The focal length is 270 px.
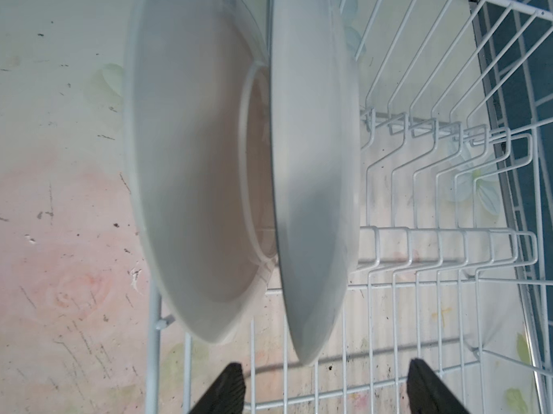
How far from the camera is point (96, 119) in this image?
245 millimetres

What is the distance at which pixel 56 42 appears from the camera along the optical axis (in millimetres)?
248

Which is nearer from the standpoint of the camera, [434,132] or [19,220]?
[19,220]

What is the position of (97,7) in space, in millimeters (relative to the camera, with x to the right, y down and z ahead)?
(-141, -150, 256)

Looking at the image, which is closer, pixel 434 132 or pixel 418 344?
pixel 418 344

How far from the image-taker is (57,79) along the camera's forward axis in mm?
245

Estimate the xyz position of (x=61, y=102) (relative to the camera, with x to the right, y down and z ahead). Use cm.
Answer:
(-16.0, -7.4, 24.3)

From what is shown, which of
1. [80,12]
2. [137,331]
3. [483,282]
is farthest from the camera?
[483,282]

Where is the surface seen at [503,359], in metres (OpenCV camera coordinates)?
(0.265, 0.168, 0.272)

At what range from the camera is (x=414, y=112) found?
0.29 meters

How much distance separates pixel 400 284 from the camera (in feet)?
0.86

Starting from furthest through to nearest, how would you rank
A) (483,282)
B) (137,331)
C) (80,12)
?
1. (483,282)
2. (80,12)
3. (137,331)

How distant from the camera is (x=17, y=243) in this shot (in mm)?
227

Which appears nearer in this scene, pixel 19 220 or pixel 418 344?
pixel 19 220

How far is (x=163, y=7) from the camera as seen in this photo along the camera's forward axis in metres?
0.10

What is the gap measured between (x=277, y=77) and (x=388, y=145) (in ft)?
0.81

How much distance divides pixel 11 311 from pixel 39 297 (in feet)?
0.06

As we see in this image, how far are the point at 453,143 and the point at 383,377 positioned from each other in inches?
10.14

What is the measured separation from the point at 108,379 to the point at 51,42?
0.24m

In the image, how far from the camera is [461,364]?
26.2 centimetres

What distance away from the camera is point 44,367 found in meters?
0.22

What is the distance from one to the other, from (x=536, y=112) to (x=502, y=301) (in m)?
0.24

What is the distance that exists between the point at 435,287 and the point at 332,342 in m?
0.13
